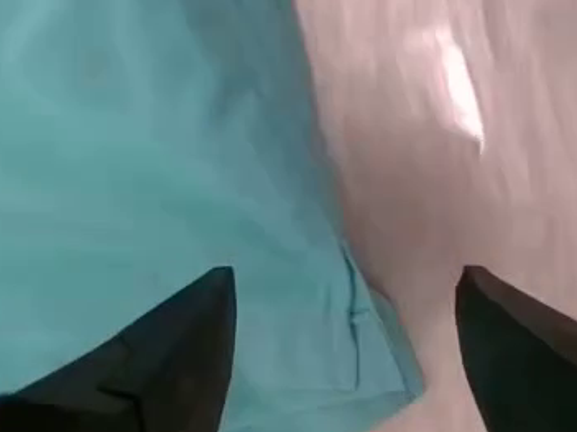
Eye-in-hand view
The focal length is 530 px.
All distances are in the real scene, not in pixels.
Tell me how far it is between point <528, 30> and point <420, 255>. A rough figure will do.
8 cm
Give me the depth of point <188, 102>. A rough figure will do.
18 cm
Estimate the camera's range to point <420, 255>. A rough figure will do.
17 cm
